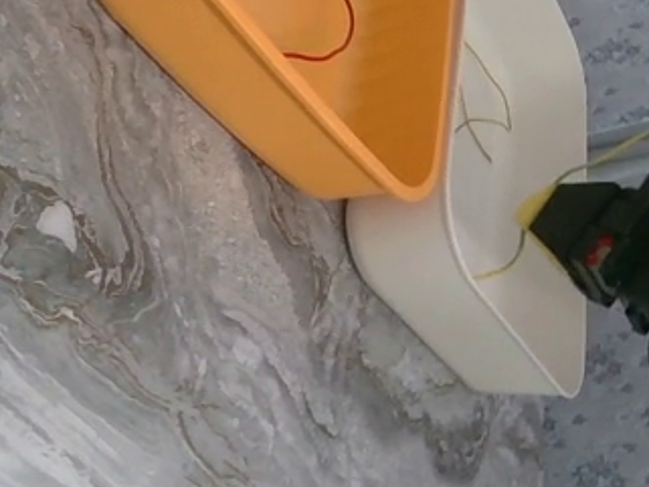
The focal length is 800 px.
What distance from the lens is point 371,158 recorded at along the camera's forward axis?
404 mm

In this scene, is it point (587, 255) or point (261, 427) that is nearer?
point (261, 427)

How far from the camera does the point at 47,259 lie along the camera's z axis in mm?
310

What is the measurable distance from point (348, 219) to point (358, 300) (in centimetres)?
5.2

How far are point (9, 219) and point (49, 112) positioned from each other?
0.053 meters

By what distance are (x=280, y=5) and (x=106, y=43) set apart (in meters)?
0.155

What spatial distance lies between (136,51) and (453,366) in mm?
353

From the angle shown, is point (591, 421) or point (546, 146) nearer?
point (546, 146)

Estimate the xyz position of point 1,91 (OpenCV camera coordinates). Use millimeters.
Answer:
(-128, -61, 303)

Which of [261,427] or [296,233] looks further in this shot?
[296,233]

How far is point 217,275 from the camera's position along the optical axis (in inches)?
15.74

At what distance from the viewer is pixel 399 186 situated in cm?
42.7

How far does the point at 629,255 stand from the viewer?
19.14 inches

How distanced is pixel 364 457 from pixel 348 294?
0.333ft

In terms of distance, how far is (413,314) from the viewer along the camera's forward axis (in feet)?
1.793

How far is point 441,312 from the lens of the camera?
1.750 ft

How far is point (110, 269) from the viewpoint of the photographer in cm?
33.8

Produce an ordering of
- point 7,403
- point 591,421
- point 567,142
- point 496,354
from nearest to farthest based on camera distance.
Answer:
point 7,403, point 496,354, point 567,142, point 591,421

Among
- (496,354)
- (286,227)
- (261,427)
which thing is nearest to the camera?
(261,427)

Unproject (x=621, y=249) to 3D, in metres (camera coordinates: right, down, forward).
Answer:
(0.169, 0.004, 0.481)

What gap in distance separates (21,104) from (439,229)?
26.2cm

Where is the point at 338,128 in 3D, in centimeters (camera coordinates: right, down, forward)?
(0.6, -5.4, 38.1)

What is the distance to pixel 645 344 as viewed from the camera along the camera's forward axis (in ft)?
2.752
